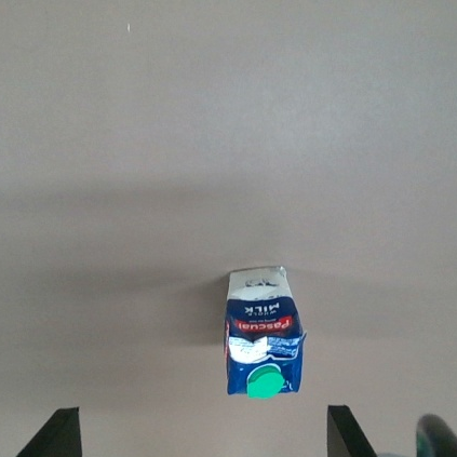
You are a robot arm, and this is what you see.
Question: Compute the lateral displacement of the blue milk carton at [264, 332] from the center of the fingertips. Roughly is fine. Say it as you would aloud.
Answer: Forty-two millimetres right

Question: If the hand keeps moving straight where it points, how far until the fingertips are level with the blue milk carton at [264, 332]? Roughly is fine. Say it as you would aloud.
Answer: Two hundred thirteen millimetres

